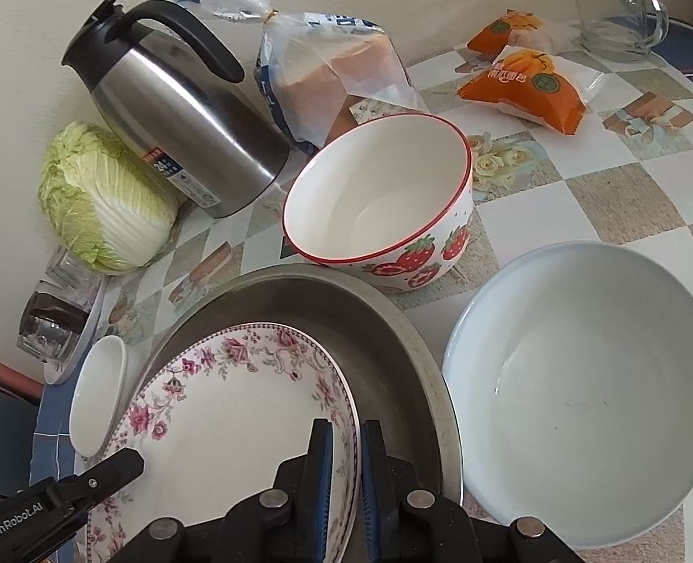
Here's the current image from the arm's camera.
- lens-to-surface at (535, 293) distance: 13.4 cm
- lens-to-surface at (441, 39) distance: 35.3 cm
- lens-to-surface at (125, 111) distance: 27.0 cm
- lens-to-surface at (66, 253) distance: 46.8 cm
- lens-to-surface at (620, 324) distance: 12.2 cm
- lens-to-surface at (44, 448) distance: 39.7 cm
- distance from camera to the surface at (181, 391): 19.7 cm
